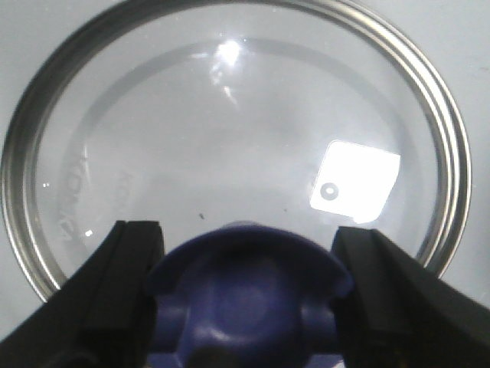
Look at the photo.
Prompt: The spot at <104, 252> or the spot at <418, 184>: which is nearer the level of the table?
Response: The spot at <418, 184>

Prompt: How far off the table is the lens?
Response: 15.7 centimetres

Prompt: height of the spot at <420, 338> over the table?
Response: 10.0 centimetres

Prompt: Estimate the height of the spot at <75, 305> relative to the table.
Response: 9.7 centimetres

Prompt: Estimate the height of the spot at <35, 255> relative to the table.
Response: 2.9 centimetres

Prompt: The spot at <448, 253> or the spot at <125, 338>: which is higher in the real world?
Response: The spot at <125, 338>

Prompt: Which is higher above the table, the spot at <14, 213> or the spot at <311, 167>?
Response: The spot at <14, 213>

